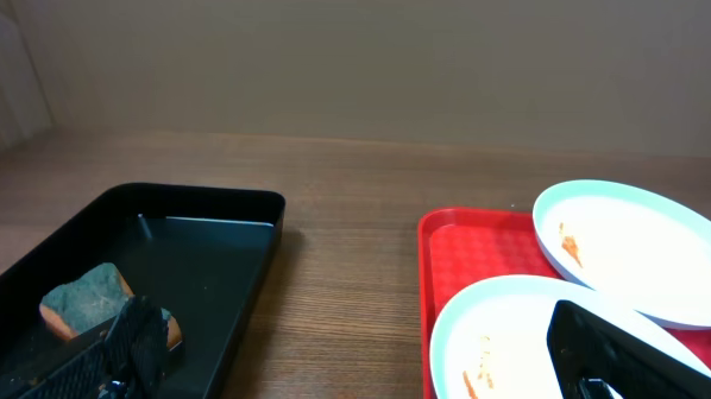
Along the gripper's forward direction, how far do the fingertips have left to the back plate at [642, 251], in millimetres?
Approximately 242 mm

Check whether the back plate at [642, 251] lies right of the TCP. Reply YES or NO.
YES

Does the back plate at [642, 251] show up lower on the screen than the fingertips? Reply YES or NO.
NO

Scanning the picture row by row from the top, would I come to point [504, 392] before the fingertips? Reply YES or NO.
NO

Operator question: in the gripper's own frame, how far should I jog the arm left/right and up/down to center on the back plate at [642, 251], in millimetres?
283 mm to the right and 152 mm down

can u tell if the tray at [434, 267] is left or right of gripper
Right

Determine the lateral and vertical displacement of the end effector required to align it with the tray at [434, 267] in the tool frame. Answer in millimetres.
71 mm to the right and 153 mm down

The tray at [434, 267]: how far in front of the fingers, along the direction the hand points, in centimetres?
Approximately 21.7 cm

